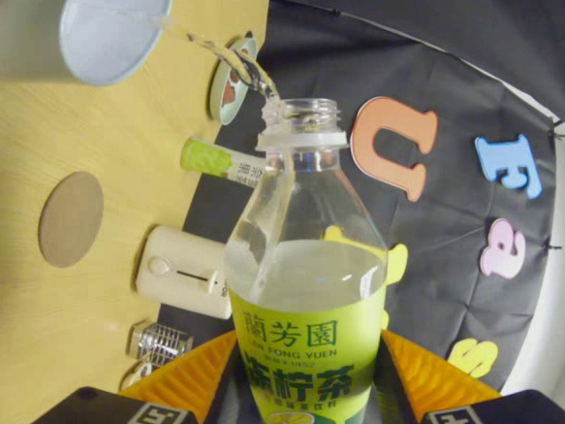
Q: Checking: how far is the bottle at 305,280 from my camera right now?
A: 99mm
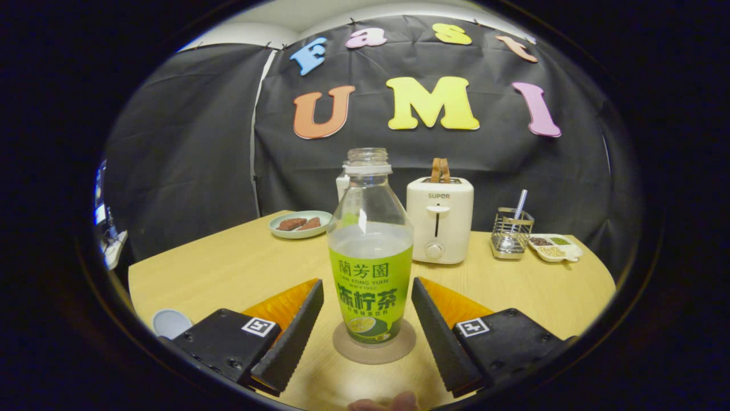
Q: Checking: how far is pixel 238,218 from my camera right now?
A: 774mm
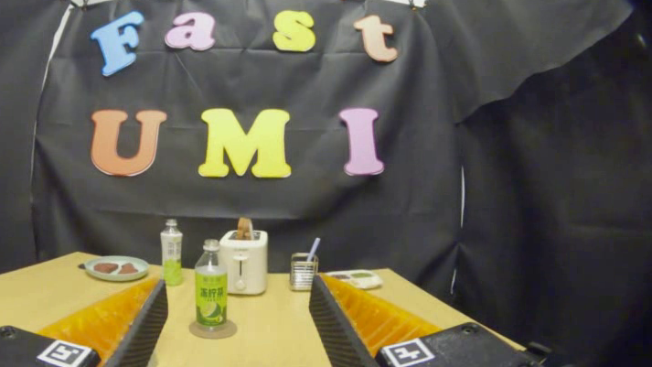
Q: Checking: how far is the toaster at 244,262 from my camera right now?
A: 697mm
